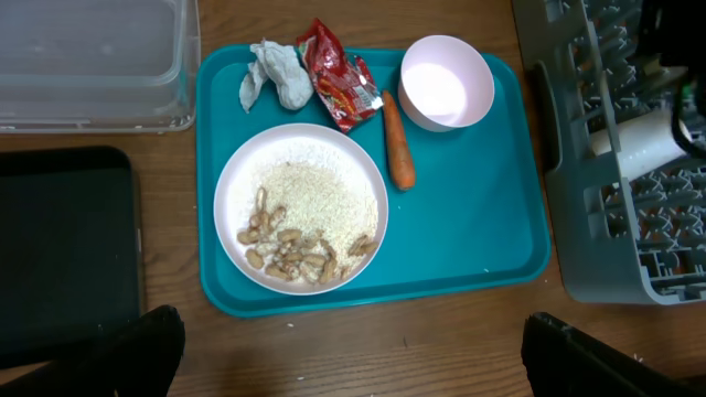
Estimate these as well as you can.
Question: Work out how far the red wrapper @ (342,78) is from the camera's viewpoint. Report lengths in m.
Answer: The red wrapper @ (342,78) sits about 0.428 metres away.

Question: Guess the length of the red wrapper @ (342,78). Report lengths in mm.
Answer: I'd put the red wrapper @ (342,78) at 120 millimetres.

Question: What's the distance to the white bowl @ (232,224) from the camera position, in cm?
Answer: Approximately 37.6 centimetres.

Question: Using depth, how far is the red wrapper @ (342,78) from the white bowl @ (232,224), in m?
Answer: ~0.212 metres

